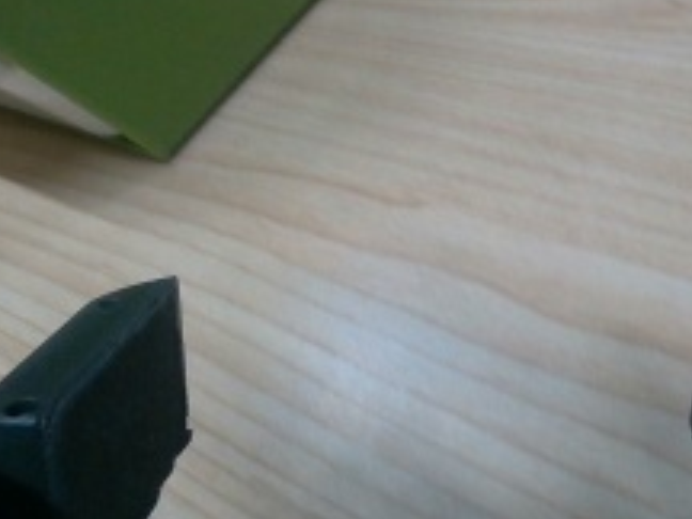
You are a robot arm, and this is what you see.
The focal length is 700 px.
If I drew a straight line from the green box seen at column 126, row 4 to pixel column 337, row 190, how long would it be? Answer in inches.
2.5
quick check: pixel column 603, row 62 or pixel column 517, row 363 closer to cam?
pixel column 517, row 363
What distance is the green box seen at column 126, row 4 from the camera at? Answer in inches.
6.3
